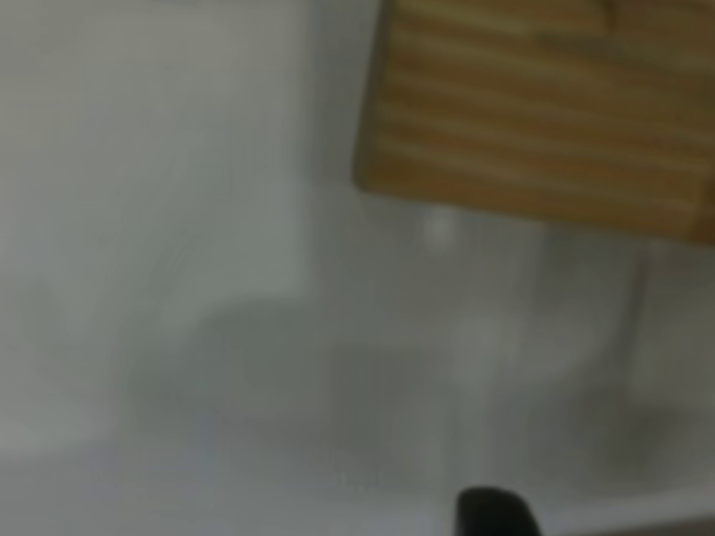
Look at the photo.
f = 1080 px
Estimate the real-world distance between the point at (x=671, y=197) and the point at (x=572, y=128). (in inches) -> 0.6
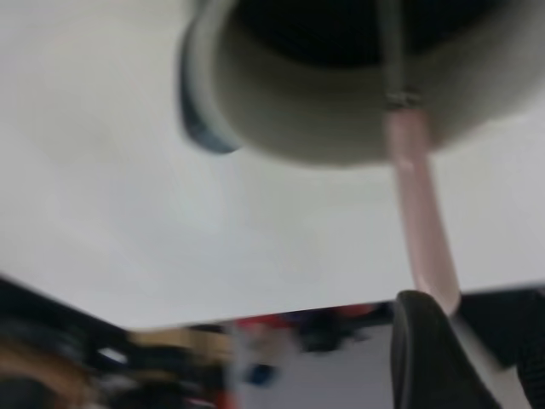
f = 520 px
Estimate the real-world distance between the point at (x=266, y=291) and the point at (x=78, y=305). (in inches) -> 8.0
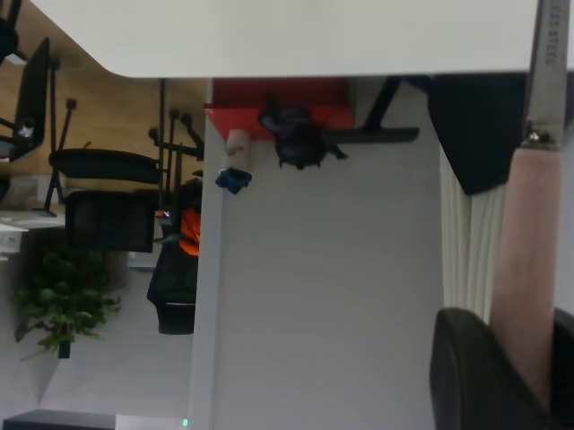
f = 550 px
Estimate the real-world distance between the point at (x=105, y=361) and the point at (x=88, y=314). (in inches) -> 20.0
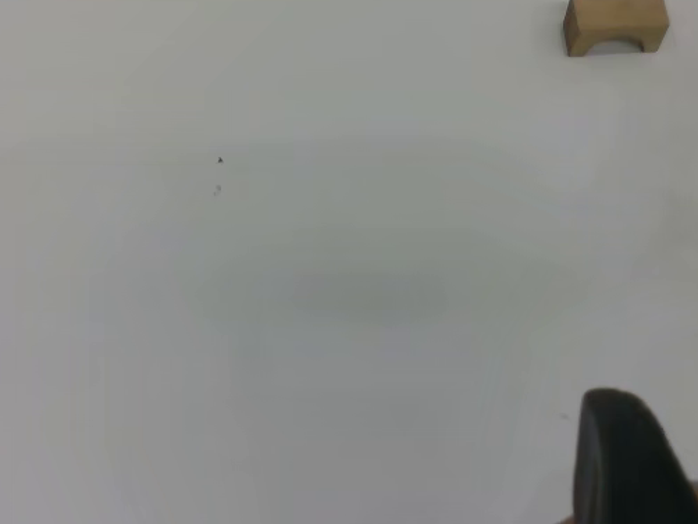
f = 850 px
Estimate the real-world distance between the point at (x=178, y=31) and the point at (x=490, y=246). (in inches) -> 10.7
